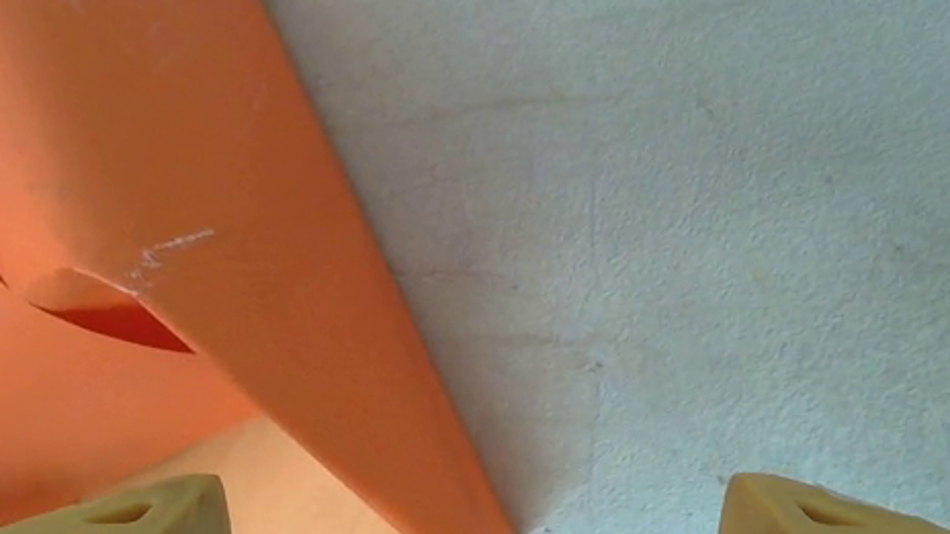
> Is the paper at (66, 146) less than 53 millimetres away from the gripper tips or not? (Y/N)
N
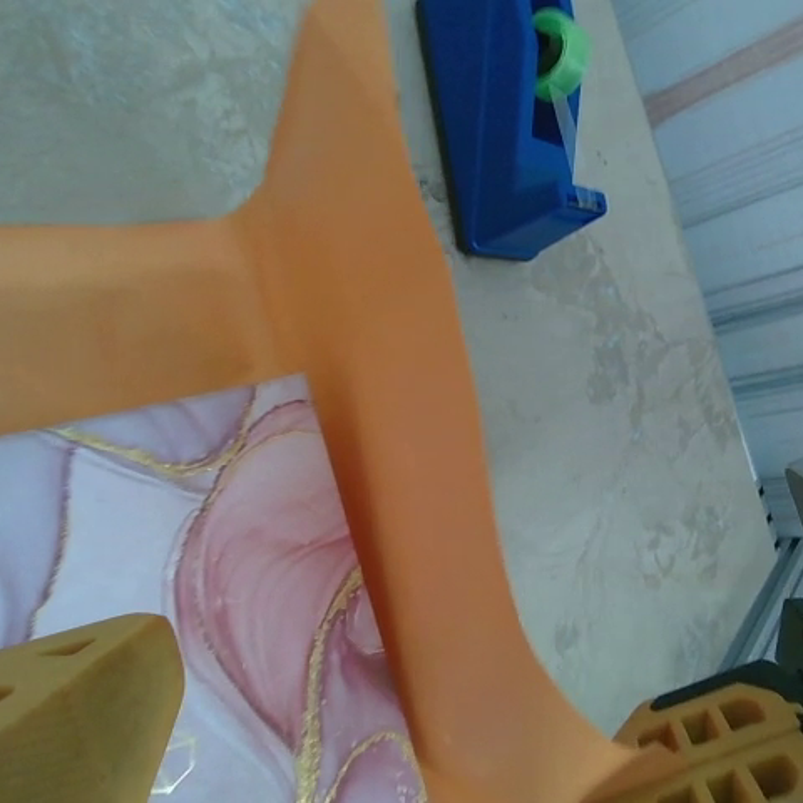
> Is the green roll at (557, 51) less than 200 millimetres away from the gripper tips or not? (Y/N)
N
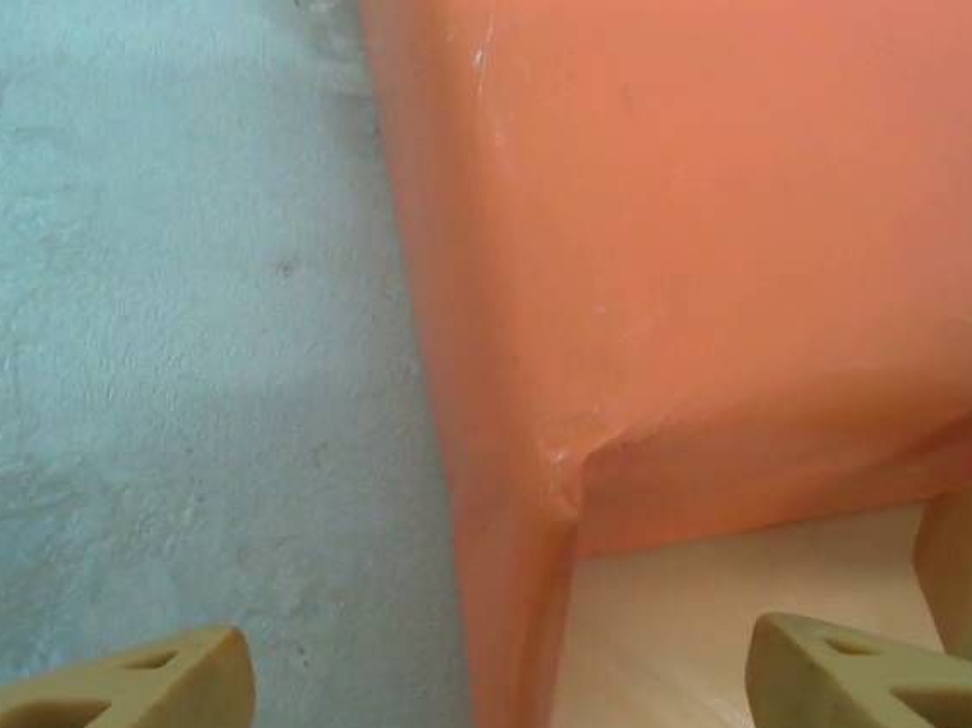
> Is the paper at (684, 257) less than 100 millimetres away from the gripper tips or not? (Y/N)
Y
